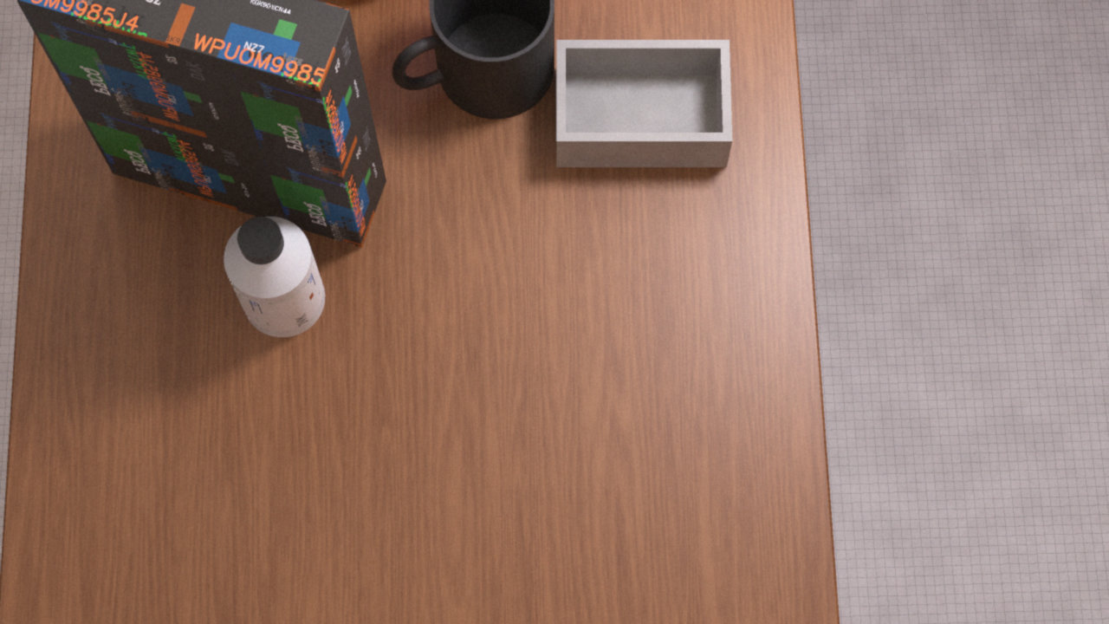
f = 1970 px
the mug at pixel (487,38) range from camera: 1.5 metres
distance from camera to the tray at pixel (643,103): 1.5 metres
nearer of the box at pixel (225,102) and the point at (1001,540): the box at pixel (225,102)
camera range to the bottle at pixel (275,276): 1.3 metres
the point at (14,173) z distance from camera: 2.4 metres
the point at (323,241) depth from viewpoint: 1.5 metres
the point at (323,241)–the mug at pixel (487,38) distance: 0.2 metres
